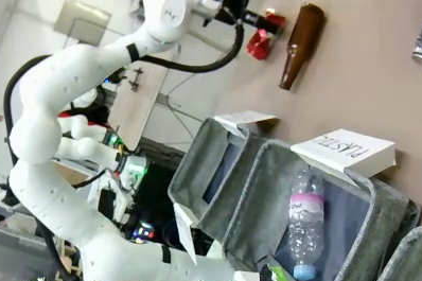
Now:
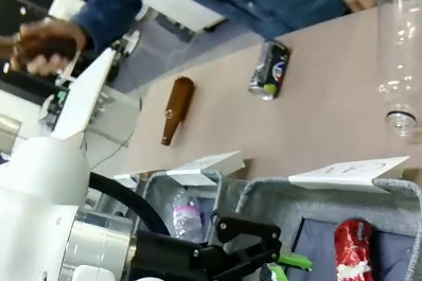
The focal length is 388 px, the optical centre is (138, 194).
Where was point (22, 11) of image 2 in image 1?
out of view
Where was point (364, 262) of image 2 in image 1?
out of view
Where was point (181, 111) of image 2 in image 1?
[307, 49]
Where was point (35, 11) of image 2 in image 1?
out of view
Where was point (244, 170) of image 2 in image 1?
[390, 165]
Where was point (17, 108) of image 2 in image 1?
[107, 0]
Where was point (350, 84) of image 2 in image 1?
out of view
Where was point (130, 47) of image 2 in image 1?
out of view
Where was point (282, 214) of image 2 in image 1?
out of view
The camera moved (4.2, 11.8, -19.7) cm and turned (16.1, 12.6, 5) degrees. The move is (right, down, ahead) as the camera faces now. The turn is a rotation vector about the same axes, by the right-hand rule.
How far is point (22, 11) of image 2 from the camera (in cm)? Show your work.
Match in image 1: out of view, so can't triangulate
Depth by eye: about 487.3 cm
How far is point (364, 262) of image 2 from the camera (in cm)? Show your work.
Match in image 1: out of view, so can't triangulate
Depth by eye: about 38.2 cm
